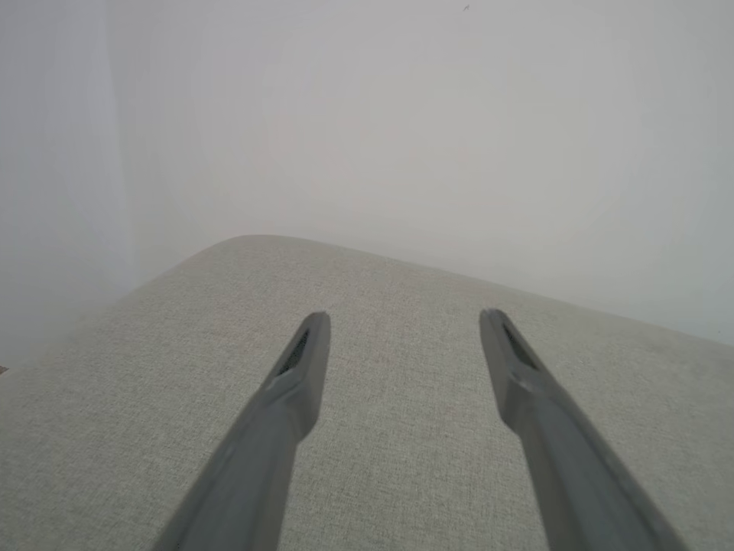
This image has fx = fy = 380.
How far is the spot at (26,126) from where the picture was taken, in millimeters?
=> about 632 mm
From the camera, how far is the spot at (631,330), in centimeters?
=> about 40.3 cm
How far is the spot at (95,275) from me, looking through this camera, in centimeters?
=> about 78.2 cm
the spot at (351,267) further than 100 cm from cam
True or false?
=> false
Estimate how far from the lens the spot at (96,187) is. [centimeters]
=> about 69.6 cm
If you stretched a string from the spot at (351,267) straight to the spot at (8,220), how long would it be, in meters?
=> about 0.663 m
